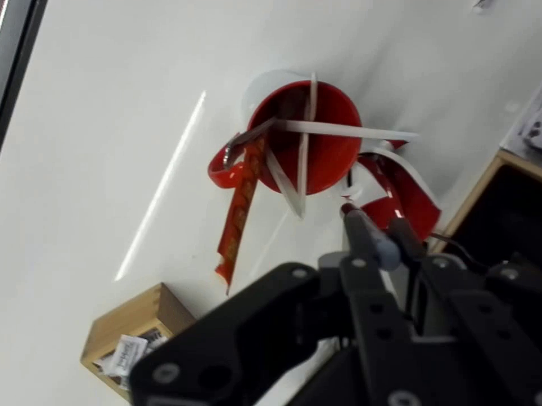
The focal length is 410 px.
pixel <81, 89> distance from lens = 37.8 centimetres
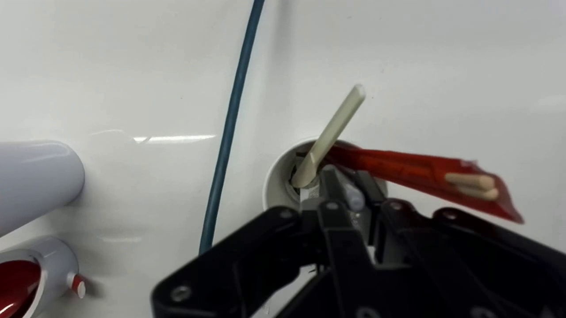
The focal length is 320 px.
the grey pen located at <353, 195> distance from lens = 14.4 centimetres
